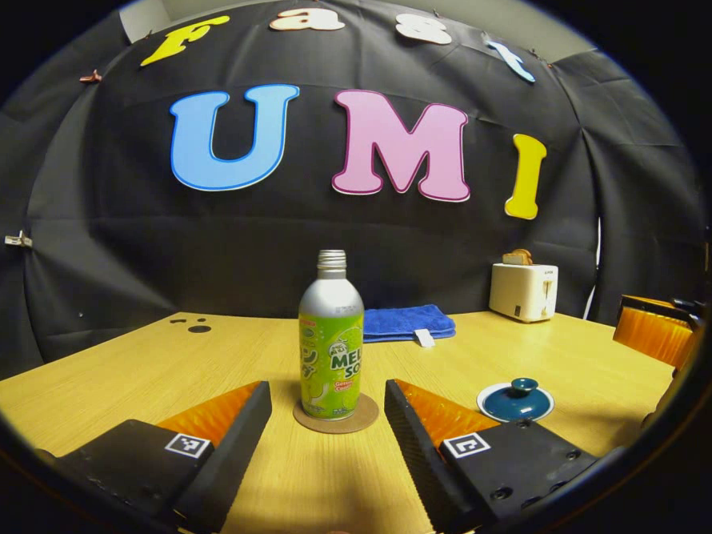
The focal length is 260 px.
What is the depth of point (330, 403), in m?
0.21
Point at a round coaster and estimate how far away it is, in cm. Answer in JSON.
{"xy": [338, 427], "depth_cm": 20.4}
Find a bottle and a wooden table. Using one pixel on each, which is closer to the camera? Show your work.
Bottle: pixel (330, 345), depth ~ 20.1 cm
Wooden table: pixel (137, 374), depth ~ 26.3 cm
Depths: 20.1 < 26.3
Answer: bottle
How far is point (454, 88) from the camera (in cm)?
47.4
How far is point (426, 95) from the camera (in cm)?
47.4
